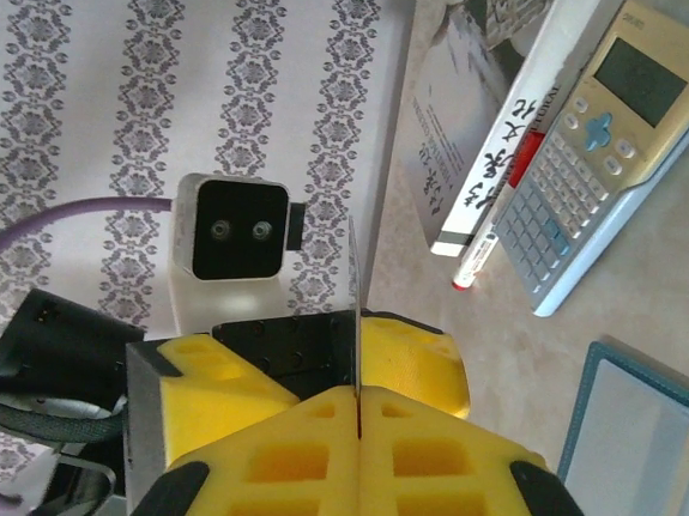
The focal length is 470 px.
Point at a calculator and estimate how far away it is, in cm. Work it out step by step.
Location: (656, 79)
Opposite edges: (528, 296), (688, 29)
Size in the image = √((688 − 528)² + (296 − 29)²) = 311 px
Physical size ≈ 15.7 cm
Depth = focal length × physical size ÷ size in the image = 470 × 15.7 ÷ 311 = 23.7 cm
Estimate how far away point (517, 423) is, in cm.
30.9
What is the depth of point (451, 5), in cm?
40.1
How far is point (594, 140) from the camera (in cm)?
24.7
